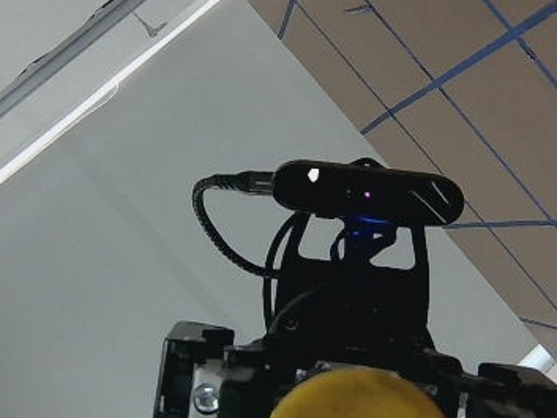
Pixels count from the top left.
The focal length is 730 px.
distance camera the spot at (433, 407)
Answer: around 5.3 inches
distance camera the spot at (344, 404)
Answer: around 5.2 inches
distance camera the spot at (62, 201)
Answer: around 98.5 inches
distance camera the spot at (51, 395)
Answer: around 97.4 inches
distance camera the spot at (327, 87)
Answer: around 54.3 inches
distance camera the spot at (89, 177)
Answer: around 98.8 inches
